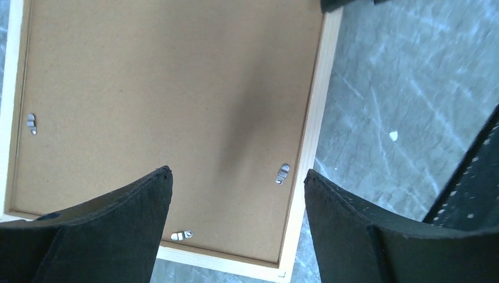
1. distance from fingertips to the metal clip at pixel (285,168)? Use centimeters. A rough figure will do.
Measured at the fingertips, my distance to the metal clip at pixel (285,168) is 13 centimeters.
